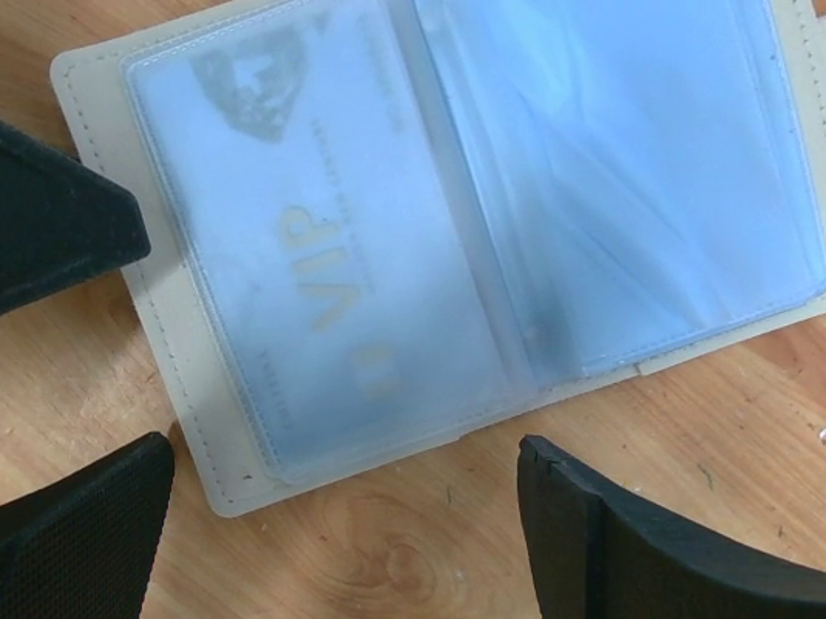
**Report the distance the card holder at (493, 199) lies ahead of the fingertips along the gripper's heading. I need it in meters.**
About 0.037 m.

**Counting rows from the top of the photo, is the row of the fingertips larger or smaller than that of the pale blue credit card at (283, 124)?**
Larger.

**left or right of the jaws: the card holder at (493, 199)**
Right.

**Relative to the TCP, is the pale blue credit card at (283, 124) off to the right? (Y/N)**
N.

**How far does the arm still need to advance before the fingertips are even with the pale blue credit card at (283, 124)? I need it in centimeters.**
About 4.6 cm.

